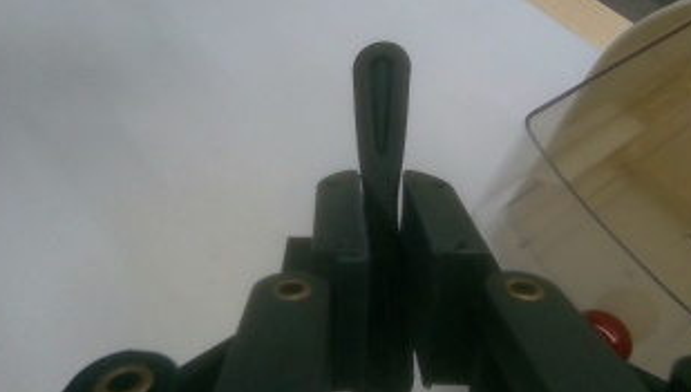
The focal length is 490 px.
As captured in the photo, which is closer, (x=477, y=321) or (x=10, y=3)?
(x=477, y=321)

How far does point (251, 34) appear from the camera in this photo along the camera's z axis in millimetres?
396

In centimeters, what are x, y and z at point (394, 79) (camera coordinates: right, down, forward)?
(0.9, -2.2, 9.2)

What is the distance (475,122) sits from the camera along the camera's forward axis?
1.209ft

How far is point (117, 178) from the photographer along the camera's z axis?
0.315 metres

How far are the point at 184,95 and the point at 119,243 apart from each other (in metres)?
0.123

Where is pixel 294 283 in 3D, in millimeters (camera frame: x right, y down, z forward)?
(-8, 13, 73)

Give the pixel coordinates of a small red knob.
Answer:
(611,332)

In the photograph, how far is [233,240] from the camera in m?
0.300

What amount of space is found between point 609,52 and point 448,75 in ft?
0.776

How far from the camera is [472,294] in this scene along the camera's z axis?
0.077 meters

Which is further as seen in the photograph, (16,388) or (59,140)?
(59,140)

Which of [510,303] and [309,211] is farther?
[309,211]

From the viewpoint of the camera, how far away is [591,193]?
32.0 centimetres

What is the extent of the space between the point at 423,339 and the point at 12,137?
348mm

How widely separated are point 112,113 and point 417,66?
0.236m

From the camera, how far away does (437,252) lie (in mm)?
76

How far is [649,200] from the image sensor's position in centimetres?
31.7
